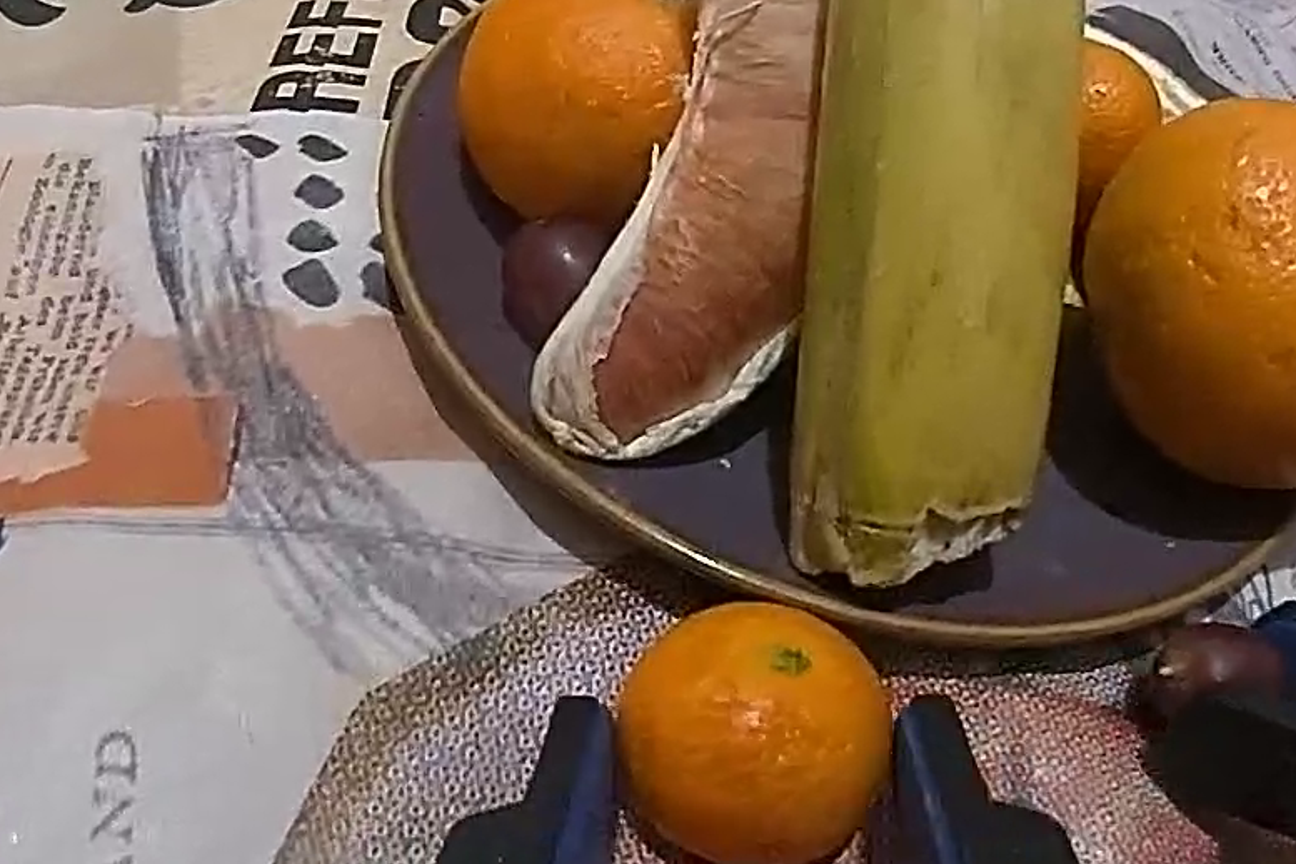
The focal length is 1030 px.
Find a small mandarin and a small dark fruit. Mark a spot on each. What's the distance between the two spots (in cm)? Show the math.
Small mandarin: at (756, 758), depth ~ 10.9 cm
Small dark fruit: at (551, 259), depth ~ 15.7 cm
Gap across the image ~ 7.2 cm
Depth gap = 15.7 - 10.9 = 4.8 cm
Distance = sqrt(gap across the image**2 + depth gap**2) = sqrt(7.2**2 + 4.8**2) = 8.7 cm
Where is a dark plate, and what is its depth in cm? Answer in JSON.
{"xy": [726, 499], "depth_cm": 15.2}
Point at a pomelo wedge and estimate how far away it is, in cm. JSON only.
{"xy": [708, 242], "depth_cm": 14.1}
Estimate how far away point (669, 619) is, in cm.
14.4
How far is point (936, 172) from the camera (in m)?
0.121
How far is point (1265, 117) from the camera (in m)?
0.142
